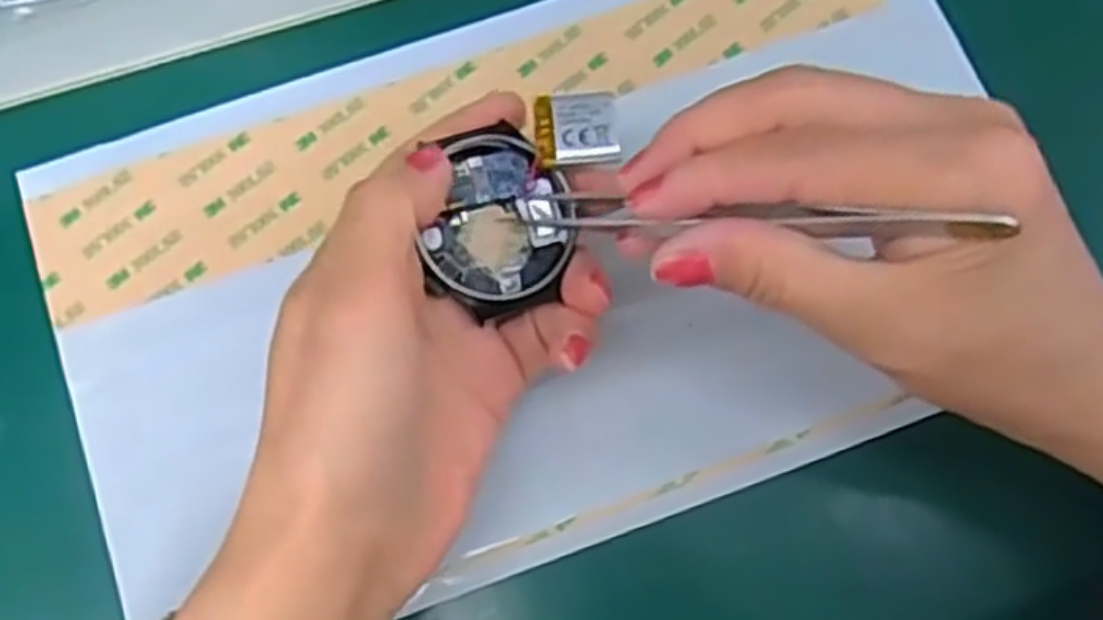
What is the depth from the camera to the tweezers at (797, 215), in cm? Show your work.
Edge pixels: (512, 209), (1020, 228)
Physical size across the view ~ 12.1 cm
Size in the image = sqrt((1020 - 512)**2 + (228 - 209)**2) = 508 px
Focal length ~ 1040 px
Distance = focal length * physical size / size in the image = 1040 * 12.1 / 508 = 24.8 cm
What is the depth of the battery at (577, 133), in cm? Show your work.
Edge pixels: (533, 129), (616, 129)
Physical size across the view ~ 2.2 cm
Size in the image = 616 - 533 = 83 px
Distance = focal length * physical size / size in the image = 1040 * 2.2 / 83 = 27.6 cm
